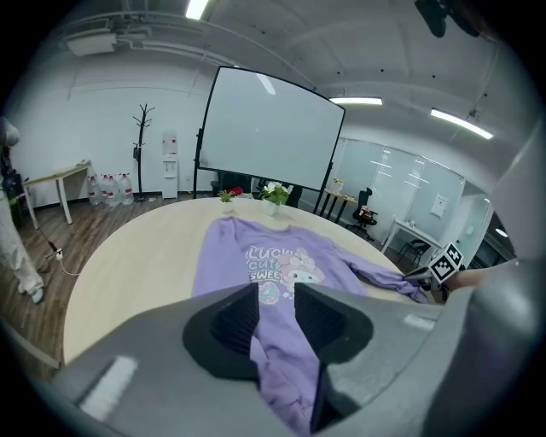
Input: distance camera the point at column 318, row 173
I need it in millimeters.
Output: 1195
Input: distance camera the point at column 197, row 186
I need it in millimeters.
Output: 2524
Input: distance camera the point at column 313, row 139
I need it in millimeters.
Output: 1028
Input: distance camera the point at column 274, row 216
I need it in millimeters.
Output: 594
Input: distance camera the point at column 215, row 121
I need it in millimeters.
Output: 801
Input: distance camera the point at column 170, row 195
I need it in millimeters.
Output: 2082
